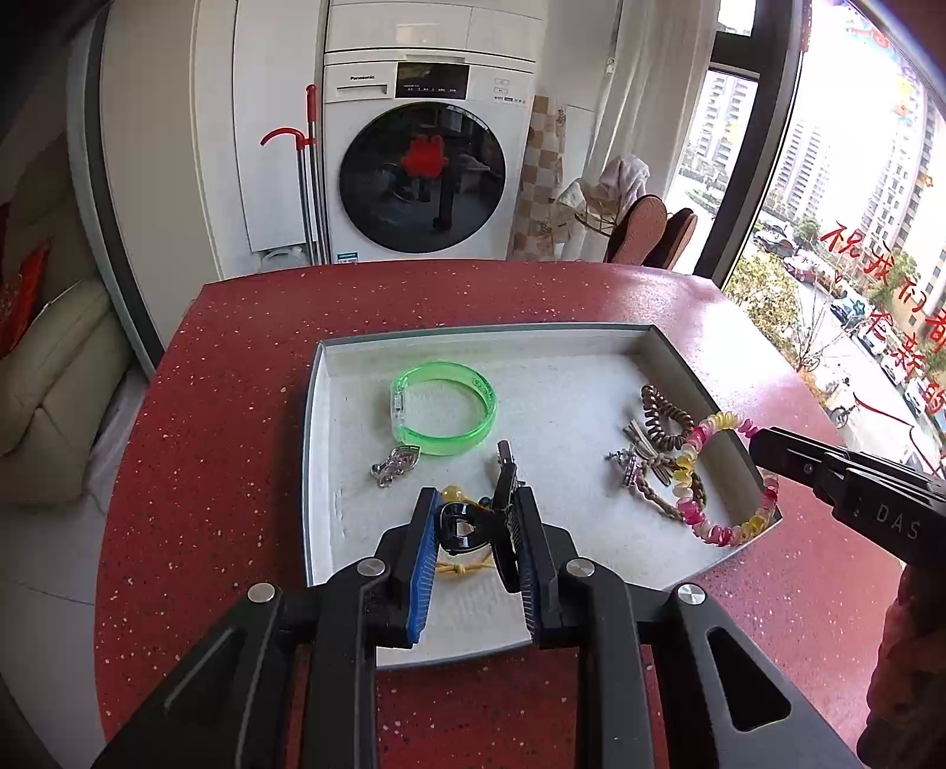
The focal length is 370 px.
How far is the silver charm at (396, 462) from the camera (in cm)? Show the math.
Actual size: about 3.4 cm
Edge pixels: (374, 478), (419, 447)
Size in the image = sqrt((419 - 374)^2 + (478 - 447)^2) = 55 px
Depth = focal length * actual size / size in the image = 370 * 3.4 / 55 = 22.9 cm
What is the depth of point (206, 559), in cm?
16.3
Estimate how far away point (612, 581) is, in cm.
7.0
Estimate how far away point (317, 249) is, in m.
0.841
